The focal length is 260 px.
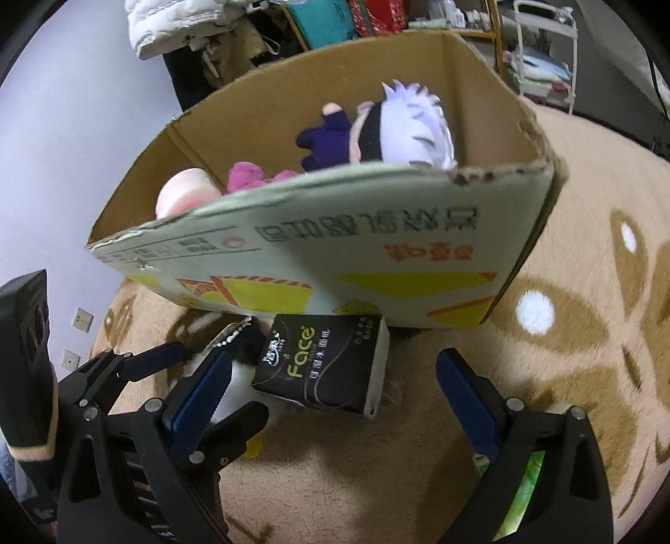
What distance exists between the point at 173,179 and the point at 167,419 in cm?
16.9

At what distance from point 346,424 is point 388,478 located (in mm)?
41

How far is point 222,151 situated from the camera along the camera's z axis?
0.206 metres

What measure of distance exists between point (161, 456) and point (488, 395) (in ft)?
0.333

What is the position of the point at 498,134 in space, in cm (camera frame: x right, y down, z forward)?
(5.7, -5.0, 6.6)

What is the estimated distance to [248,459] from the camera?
134mm

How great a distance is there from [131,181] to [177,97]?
2.967ft

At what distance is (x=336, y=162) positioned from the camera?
0.167 m

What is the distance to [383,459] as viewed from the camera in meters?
0.112

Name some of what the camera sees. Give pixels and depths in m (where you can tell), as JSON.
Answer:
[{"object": "cardboard box", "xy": [377, 251], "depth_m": 0.069}, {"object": "pink plush", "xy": [251, 176], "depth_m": 0.182}, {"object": "white-haired doll", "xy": [398, 130], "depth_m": 0.128}, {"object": "black tissue pack", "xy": [322, 368], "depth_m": 0.113}, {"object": "plush toy", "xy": [234, 389]}]

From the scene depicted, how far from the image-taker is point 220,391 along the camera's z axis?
93mm

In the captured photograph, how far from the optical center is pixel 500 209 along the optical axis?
4.4cm

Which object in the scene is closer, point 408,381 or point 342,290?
point 342,290

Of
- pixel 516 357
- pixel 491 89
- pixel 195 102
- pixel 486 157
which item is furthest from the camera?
pixel 195 102

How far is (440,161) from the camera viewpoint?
130 millimetres

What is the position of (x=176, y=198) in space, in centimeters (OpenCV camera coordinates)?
(-10.2, -5.1, 14.0)

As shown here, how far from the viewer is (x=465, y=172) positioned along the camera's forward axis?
0.040 meters

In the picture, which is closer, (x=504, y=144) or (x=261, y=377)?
(x=504, y=144)
